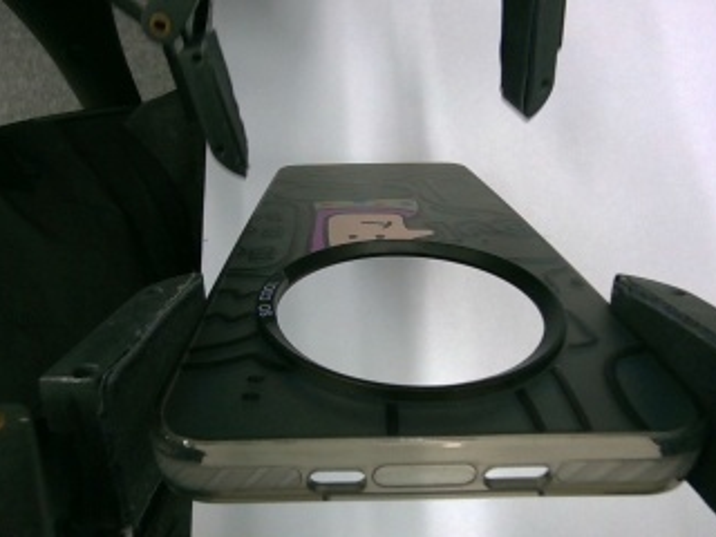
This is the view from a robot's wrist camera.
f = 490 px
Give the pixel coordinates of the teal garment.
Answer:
can't see any teal garment
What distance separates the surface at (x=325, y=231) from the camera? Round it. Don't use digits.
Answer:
thirteen centimetres
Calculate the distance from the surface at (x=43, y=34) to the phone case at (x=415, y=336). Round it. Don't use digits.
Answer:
forty-two centimetres
